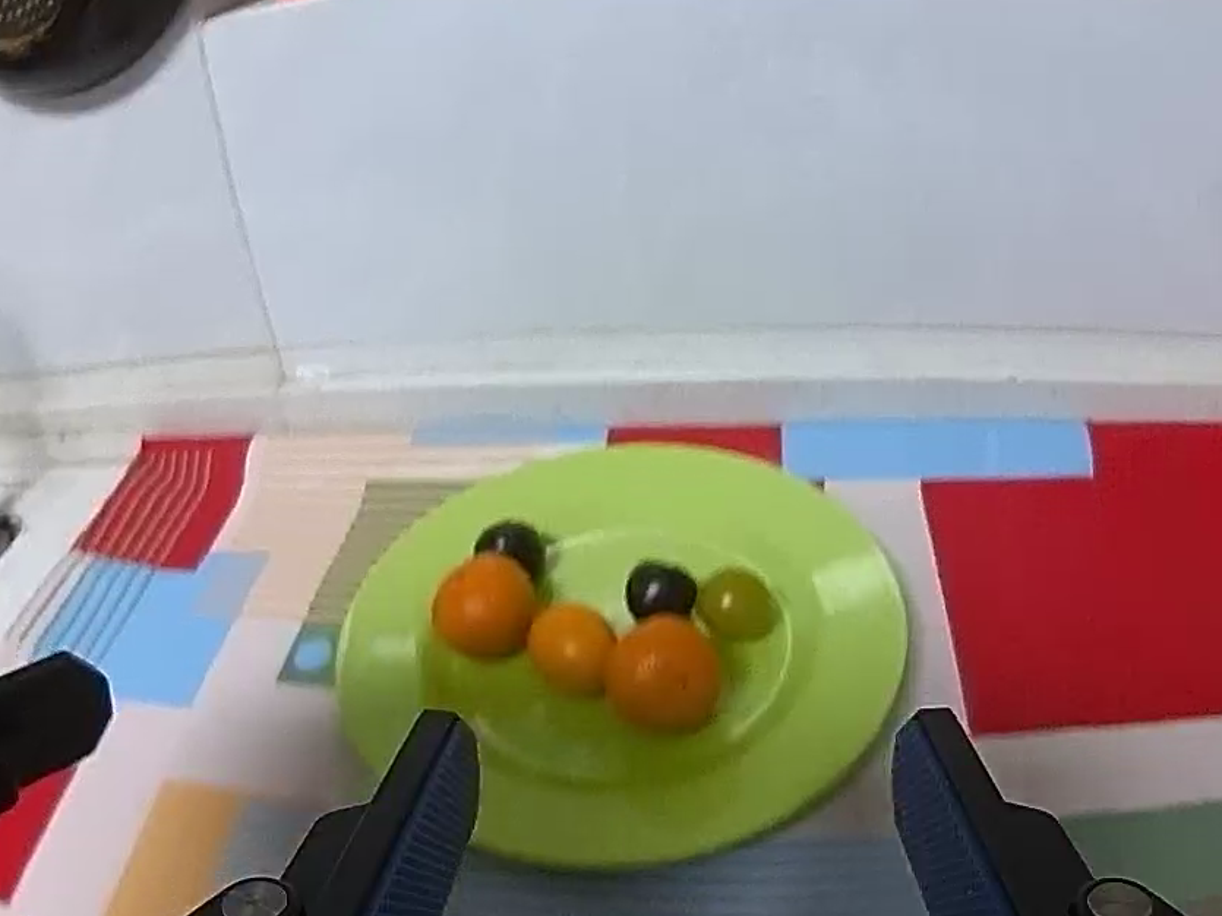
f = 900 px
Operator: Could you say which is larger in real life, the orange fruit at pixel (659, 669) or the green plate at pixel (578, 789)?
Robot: the green plate
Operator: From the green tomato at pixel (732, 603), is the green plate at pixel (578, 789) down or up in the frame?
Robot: down
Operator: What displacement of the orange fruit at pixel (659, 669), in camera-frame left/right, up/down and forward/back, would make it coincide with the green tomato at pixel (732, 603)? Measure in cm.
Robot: 2.6 cm right / 1.7 cm up / 3.9 cm forward
